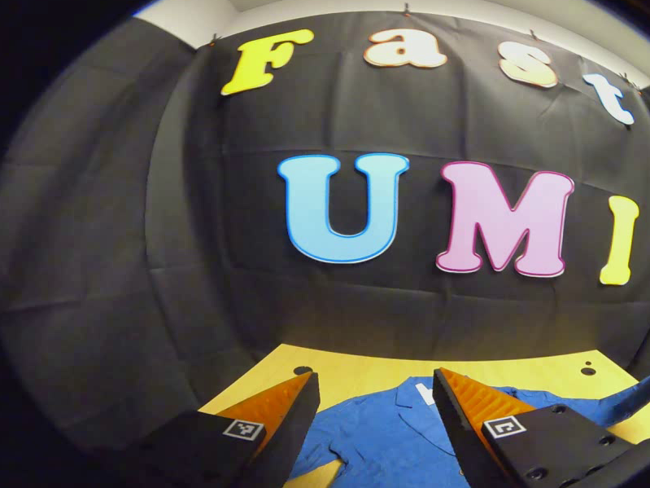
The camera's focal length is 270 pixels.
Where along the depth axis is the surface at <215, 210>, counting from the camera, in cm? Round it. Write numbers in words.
seventy-six centimetres
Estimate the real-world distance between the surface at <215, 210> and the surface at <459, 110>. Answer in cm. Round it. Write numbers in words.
seventy-five centimetres
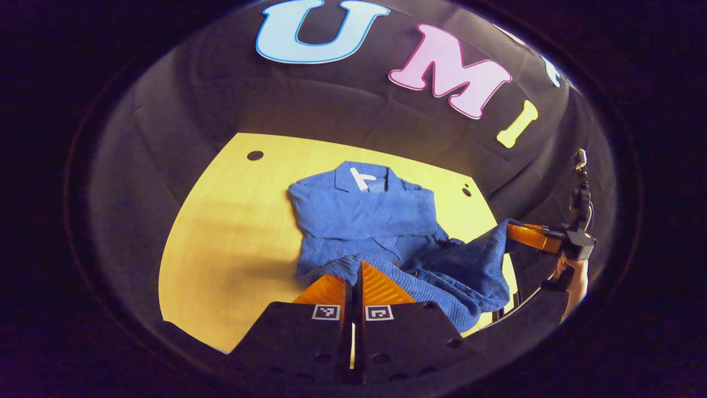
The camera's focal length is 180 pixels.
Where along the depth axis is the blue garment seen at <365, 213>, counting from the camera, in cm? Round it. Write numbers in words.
forty-two centimetres
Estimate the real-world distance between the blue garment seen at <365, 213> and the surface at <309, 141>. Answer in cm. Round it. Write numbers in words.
thirty-seven centimetres
